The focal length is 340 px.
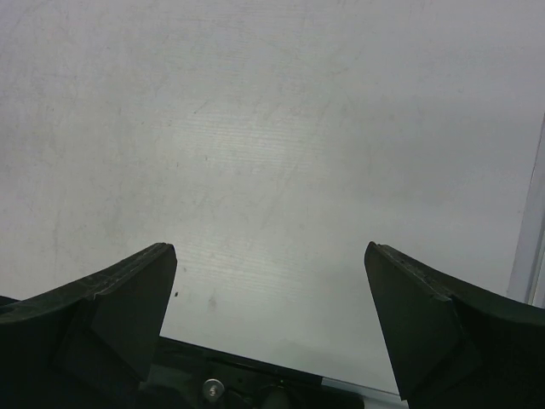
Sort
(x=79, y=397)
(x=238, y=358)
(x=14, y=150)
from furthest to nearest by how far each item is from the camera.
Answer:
(x=14, y=150), (x=238, y=358), (x=79, y=397)

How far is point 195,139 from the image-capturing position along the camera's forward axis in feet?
1.361

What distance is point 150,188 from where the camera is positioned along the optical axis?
0.427 m

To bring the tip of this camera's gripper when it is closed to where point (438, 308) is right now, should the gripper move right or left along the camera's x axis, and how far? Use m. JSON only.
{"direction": "right", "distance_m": 0.045}

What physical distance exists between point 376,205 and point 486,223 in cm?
12.0

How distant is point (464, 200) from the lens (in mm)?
370

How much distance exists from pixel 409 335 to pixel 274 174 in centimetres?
31.1

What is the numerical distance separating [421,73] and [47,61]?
47.4 cm

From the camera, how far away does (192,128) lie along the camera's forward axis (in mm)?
415

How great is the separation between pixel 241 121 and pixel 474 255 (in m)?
0.308

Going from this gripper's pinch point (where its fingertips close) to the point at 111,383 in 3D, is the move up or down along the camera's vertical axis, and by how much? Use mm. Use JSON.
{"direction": "down", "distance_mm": 30}

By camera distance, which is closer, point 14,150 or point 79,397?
point 79,397

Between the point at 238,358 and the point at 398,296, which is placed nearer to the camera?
the point at 398,296

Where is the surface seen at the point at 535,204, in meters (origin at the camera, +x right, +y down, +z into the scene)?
(0.286, 0.001, 0.359)

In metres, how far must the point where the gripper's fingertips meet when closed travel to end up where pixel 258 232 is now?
0.259

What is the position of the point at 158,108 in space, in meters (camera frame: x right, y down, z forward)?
(-0.141, -0.119, 0.421)

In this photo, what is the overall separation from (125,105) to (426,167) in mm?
375

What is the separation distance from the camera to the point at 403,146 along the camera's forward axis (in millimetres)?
377

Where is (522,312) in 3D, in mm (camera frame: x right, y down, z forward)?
(54, 23, 71)

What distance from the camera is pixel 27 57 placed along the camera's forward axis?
1.466 feet

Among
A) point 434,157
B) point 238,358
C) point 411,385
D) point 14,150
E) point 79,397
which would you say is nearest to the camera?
point 79,397

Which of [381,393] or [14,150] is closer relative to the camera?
[381,393]

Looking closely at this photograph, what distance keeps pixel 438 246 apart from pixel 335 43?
0.259 meters

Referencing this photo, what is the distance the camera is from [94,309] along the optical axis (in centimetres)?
8.0

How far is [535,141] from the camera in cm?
35.6

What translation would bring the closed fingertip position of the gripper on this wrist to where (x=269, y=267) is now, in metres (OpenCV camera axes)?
(0.001, 0.059, 0.257)

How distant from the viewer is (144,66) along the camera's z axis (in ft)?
1.383
